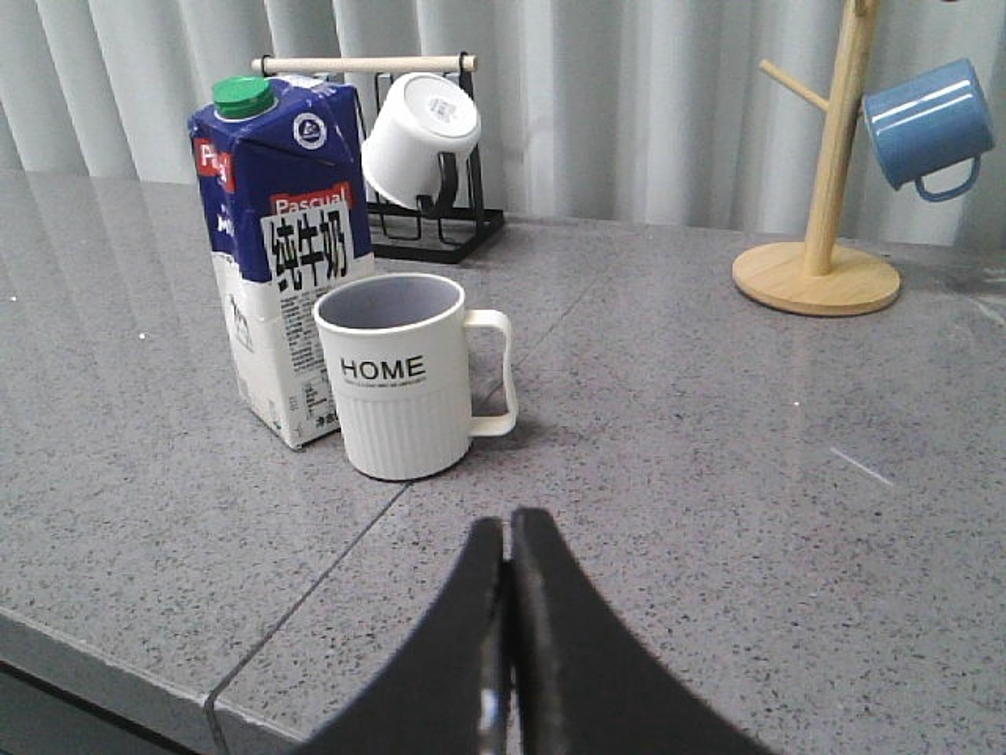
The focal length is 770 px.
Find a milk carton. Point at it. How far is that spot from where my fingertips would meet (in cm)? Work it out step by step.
Where the fingertips would meet: pixel (518, 571), depth ≈ 11.7 cm
Milk carton: pixel (274, 140), depth ≈ 39.9 cm
Forward = object depth − fingertip depth = 39.9 − 11.7 = 28.2 cm
Right of the fingertips ≈ -11.8 cm
Down from the fingertips ≈ -14.4 cm
Straight-line distance = √(forward² + right² + down²) = √(28.2² + (-11.8)² + (-14.4)²) = 33.8 cm
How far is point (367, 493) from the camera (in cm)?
43.1
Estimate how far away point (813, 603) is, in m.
0.345
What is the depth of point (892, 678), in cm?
30.8
